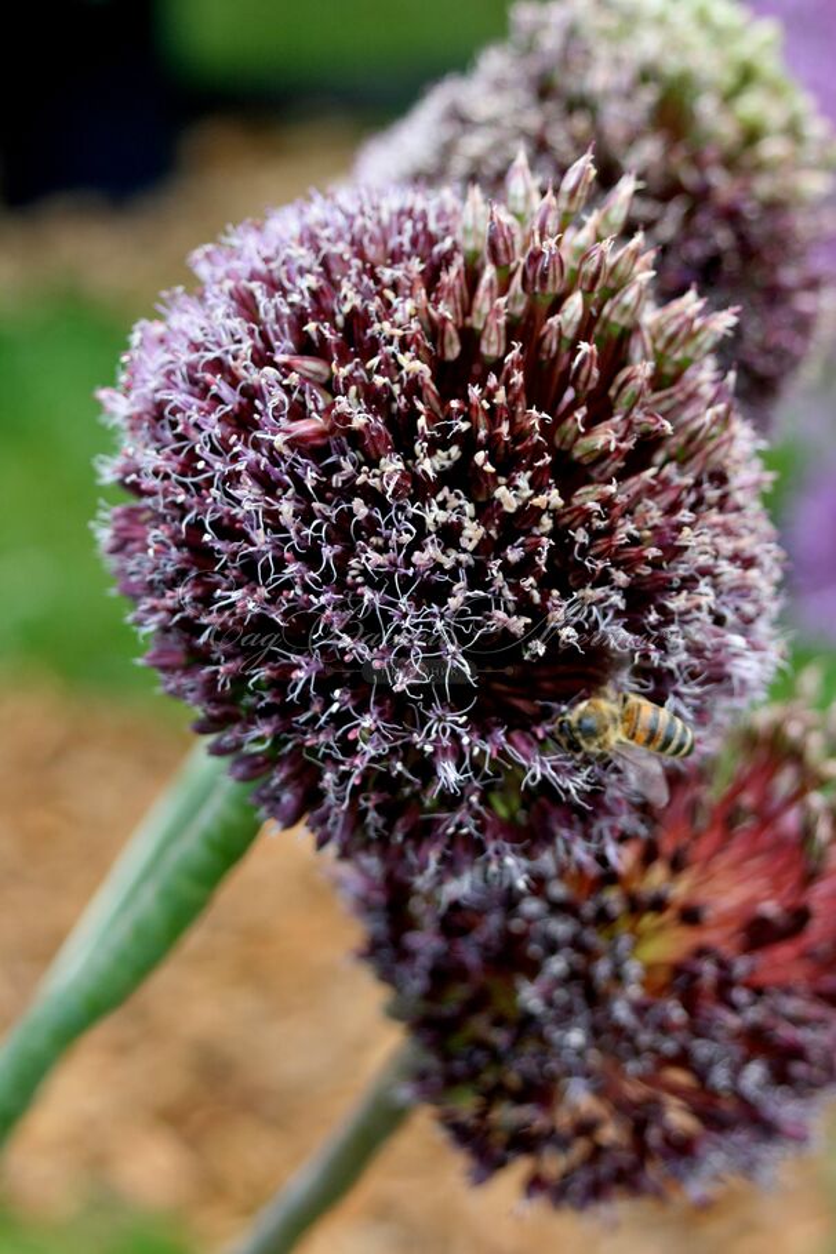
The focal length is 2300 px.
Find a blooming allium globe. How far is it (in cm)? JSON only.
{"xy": [435, 504], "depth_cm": 21.0}
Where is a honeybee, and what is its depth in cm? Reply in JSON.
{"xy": [628, 737], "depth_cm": 21.6}
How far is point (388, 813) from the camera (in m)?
0.22
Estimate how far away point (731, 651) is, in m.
0.22
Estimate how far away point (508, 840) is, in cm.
21.8
